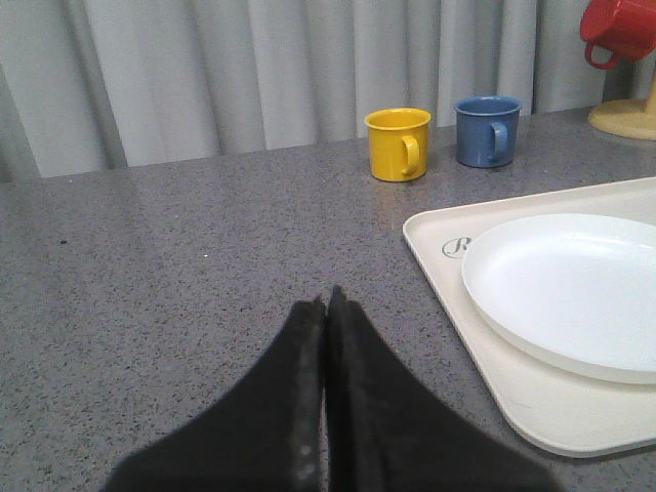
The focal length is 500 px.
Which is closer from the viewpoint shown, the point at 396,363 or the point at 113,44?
the point at 396,363

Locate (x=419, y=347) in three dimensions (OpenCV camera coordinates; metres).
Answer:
(0.062, 0.086, 0.346)

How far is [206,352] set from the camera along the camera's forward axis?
36.2 centimetres

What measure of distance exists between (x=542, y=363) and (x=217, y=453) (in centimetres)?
30.7

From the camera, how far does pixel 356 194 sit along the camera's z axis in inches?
22.83

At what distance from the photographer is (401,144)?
1.864 ft

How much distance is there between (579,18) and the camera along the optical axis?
715mm

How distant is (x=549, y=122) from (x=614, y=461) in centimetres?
57.4

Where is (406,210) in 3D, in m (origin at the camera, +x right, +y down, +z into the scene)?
(0.082, -0.013, 0.530)

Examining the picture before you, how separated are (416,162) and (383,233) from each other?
0.12 m

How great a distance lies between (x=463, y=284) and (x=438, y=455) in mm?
354

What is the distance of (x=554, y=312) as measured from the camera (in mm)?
364

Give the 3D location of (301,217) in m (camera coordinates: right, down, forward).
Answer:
(-0.029, -0.006, 0.538)

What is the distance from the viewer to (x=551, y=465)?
262 mm

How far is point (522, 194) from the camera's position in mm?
540

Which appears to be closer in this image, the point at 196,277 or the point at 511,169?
the point at 196,277

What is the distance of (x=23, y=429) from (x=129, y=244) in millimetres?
230

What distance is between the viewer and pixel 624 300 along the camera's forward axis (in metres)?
0.37

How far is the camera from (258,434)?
0.07 meters

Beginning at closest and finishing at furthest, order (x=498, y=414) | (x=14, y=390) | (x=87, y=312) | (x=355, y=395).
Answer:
(x=355, y=395) → (x=498, y=414) → (x=14, y=390) → (x=87, y=312)

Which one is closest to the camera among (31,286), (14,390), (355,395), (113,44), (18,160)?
(355,395)

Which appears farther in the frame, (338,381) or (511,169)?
(511,169)

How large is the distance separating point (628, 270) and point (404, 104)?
0.43 metres
